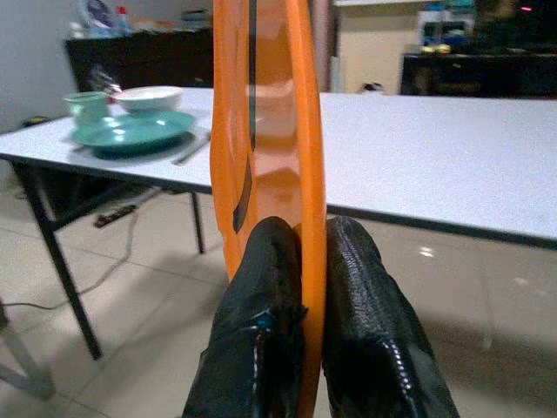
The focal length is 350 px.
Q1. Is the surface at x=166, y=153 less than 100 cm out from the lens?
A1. Yep.

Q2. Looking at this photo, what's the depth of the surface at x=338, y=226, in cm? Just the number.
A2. 8.0

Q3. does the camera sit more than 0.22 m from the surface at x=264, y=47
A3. Nope.

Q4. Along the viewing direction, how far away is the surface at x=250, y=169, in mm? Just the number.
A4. 145

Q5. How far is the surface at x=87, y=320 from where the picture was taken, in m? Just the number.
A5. 0.940

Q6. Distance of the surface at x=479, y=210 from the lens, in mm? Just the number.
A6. 394

